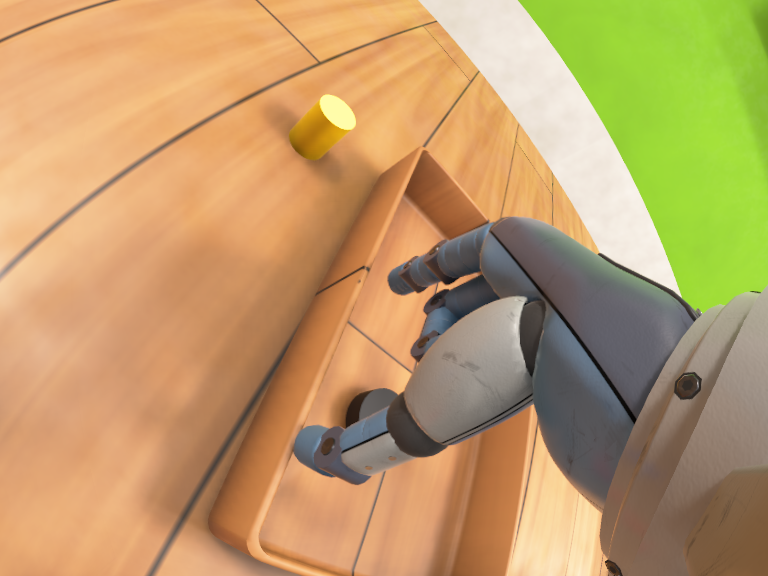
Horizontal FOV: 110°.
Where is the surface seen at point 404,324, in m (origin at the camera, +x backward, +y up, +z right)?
(-0.251, -0.023, 0.013)

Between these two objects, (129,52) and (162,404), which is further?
(129,52)

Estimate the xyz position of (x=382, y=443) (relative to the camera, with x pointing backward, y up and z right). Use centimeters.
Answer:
(-9.7, -4.0, 0.0)

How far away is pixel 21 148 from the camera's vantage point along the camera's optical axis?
0.119 m

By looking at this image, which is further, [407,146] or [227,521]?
[407,146]

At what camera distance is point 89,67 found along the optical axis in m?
0.151

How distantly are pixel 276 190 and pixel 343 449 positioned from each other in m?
0.162

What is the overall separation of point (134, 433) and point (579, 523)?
1.408 feet

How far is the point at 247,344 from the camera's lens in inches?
6.96

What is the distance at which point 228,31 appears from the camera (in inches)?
9.18

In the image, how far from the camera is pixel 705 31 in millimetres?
935

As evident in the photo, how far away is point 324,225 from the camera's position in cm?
23.8

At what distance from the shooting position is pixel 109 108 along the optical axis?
0.514 ft

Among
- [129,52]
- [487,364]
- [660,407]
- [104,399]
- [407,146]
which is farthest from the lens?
[407,146]

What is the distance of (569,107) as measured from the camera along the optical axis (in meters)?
1.395

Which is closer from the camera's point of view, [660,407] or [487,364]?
[660,407]

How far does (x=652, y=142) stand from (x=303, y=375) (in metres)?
1.776

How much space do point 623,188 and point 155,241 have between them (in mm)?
1847

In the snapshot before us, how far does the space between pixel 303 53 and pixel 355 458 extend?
1.009ft

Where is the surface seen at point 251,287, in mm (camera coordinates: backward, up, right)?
(-189, 0, -65)

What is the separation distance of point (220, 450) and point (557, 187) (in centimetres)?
72.1

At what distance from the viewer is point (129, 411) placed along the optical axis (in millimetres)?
129

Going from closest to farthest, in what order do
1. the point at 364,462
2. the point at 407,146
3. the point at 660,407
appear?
1. the point at 660,407
2. the point at 364,462
3. the point at 407,146
